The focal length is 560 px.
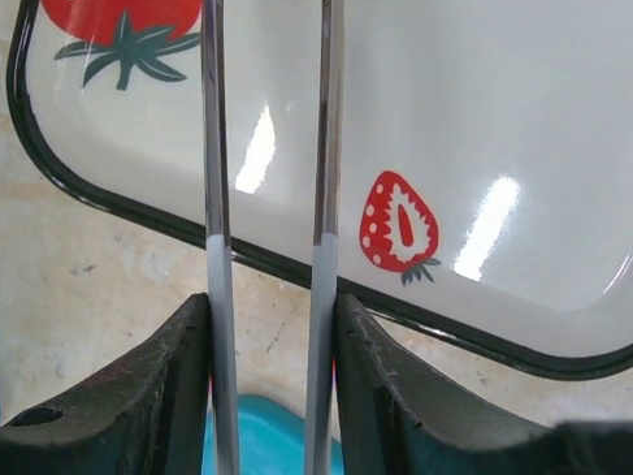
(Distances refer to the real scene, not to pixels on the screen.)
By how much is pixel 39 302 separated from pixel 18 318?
1.3 centimetres

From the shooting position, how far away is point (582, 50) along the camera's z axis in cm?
20.1

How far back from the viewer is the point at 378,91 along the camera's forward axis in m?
0.209

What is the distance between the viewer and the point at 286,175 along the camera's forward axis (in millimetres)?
219

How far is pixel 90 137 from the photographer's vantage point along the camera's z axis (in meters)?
0.219

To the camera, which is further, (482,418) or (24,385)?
(24,385)

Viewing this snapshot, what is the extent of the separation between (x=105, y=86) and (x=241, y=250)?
0.272ft

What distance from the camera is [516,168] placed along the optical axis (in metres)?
0.213

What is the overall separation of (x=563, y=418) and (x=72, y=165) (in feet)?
0.739

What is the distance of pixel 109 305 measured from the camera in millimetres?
240

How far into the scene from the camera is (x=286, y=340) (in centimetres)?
23.9

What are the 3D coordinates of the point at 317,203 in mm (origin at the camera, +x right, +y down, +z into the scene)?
(0, -13, 215)

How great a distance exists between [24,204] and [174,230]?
73 mm

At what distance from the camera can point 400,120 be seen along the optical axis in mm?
211

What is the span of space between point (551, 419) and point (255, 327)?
13.0 centimetres

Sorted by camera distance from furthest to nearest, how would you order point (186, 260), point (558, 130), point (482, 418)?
point (186, 260), point (558, 130), point (482, 418)

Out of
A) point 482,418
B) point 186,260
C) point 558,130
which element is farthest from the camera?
point 186,260

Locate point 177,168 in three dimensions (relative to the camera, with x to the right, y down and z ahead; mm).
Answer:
(-55, -27, 220)

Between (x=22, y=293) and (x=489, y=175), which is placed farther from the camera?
(x=22, y=293)

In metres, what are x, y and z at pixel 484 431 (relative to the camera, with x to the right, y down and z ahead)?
(0.019, 0.023, 0.067)

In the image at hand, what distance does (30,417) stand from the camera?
0.070m

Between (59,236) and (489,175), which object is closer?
(489,175)

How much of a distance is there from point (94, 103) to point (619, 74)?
0.195 m
